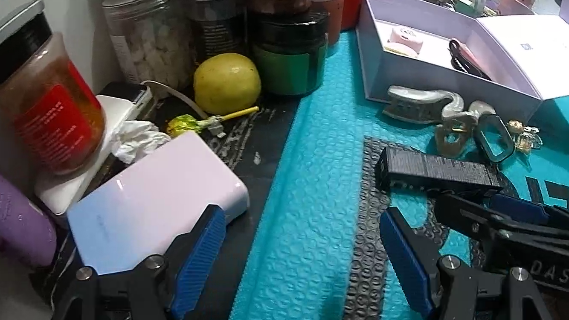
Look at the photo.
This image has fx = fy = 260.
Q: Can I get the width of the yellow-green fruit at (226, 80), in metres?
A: 0.055 metres
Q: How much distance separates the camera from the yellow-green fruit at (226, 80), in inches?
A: 7.8 inches
